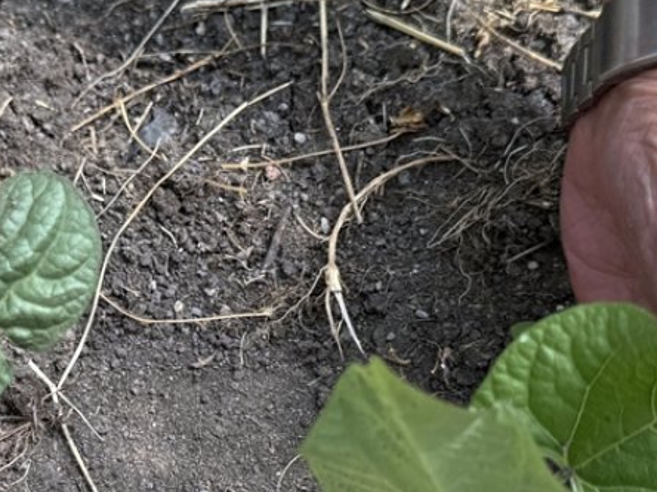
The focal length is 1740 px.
Input: What is the length of the small twig located at (142, 206) at its widest or tallest, whichever is longer in centimeters? Return JSON.
Output: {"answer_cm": 10.9}
Input: What depth would a depth sensor at the camera report for the small twig located at (142, 206) in centimeters? Return JSON.
Output: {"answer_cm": 51.1}
